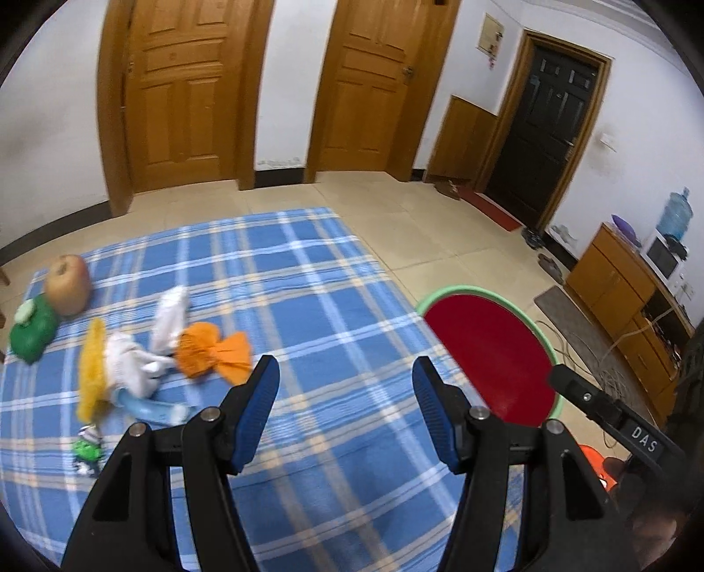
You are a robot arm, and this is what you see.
Prompt: The surface at (493,427) vs the surface at (519,99), which is nearer the lens?
Response: the surface at (493,427)

Prompt: distance from the orange crumpled paper located at (214,350) to the light blue wrapper located at (150,407)? Use millimetres.
Response: roughly 77 mm

Prompt: Tell me which of the surface at (335,276) and the light blue wrapper located at (150,407) is more distant from the lens.
Response: the surface at (335,276)

Prompt: which of the surface at (314,432) and the blue plaid tablecloth located at (308,286) does the camera see from farther away
Response: the blue plaid tablecloth located at (308,286)

Prompt: Give me the direct distance from the blue plaid tablecloth located at (308,286) to the surface at (335,276). Use millimetres.
Response: roughly 38 mm

Prompt: Compute the depth of the surface at (187,371) in camera coordinates. Use millimetres.
Response: roughly 175 mm

